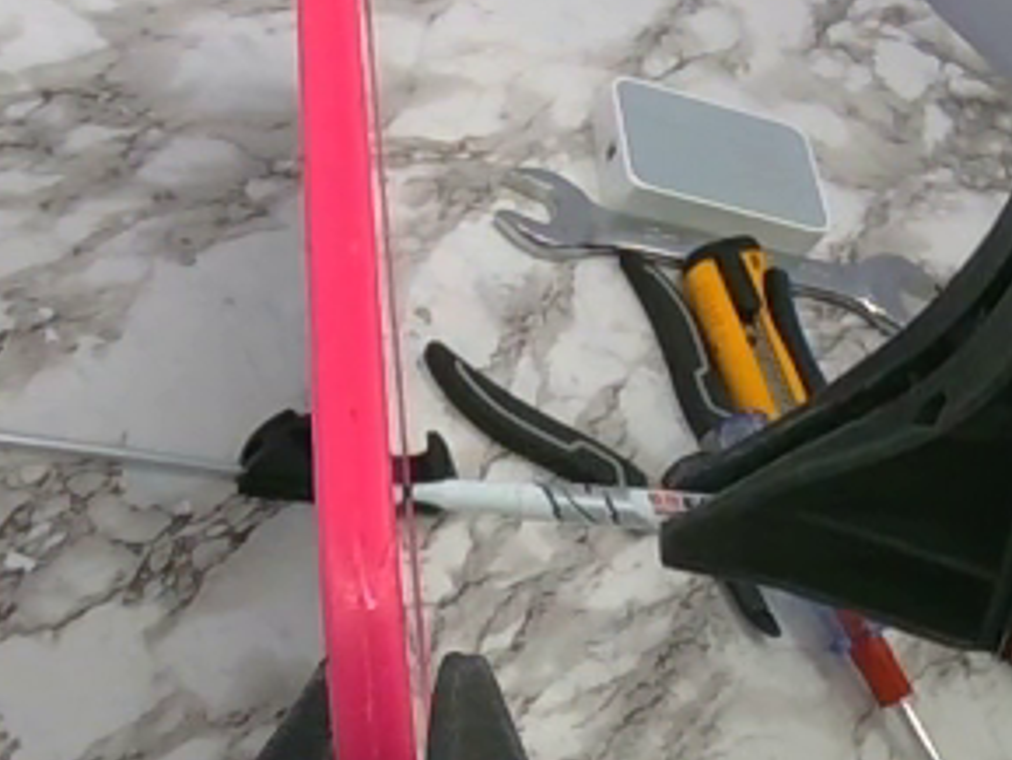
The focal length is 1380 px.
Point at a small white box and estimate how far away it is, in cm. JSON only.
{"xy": [688, 162], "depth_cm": 59.5}
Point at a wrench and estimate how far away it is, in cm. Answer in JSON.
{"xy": [884, 285], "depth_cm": 63.5}
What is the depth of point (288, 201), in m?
0.524
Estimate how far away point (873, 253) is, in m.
0.648
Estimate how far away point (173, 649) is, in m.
0.410
